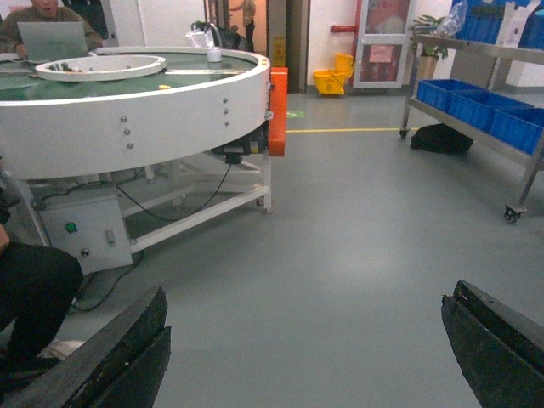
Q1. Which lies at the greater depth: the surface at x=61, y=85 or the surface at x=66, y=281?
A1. The surface at x=61, y=85 is further.

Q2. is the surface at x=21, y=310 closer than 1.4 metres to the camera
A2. Yes.

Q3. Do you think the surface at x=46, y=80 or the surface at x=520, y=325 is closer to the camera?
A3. the surface at x=520, y=325

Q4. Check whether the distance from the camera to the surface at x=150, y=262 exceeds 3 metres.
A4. No.

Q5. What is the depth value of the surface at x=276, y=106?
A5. Somewhere near 1.69 metres.

